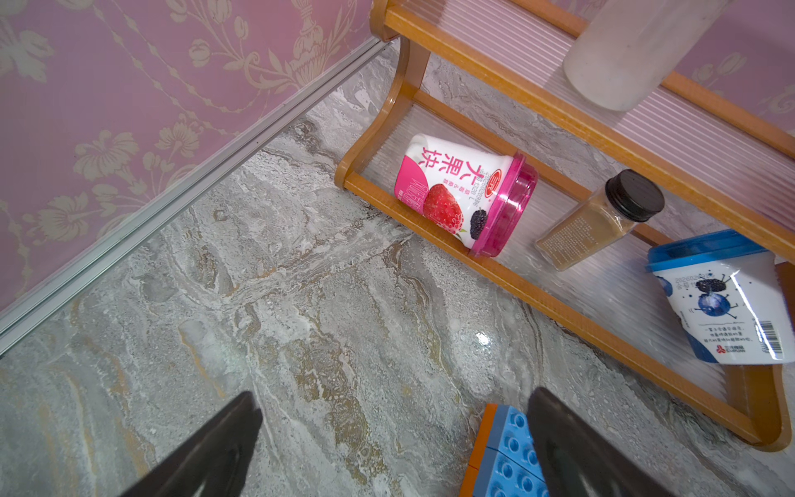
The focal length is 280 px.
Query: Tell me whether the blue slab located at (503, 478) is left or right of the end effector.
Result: The answer is right.
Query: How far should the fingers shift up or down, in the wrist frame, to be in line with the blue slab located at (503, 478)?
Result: Nudge it 5.4in down.
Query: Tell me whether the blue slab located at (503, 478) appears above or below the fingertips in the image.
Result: The blue slab located at (503, 478) appears below the fingertips in the image.
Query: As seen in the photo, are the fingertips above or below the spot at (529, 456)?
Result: The fingertips appear above the spot at (529, 456) in the photo.
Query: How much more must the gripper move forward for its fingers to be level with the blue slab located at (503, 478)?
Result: 1.7in along the approach axis.
